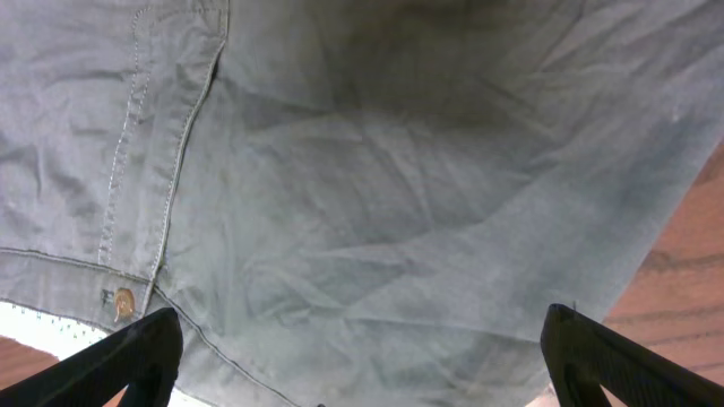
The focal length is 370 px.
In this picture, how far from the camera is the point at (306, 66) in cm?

Roughly 18.0 cm from the viewpoint.

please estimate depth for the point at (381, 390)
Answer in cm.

It's 19.8 cm away.

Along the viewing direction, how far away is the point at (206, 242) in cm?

20.2 cm.

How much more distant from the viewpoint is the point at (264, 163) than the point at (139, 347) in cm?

Around 11.4 cm, I think.

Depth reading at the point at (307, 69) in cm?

Depth: 18.0 cm.

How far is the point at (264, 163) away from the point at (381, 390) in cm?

I'd say 13.7 cm.

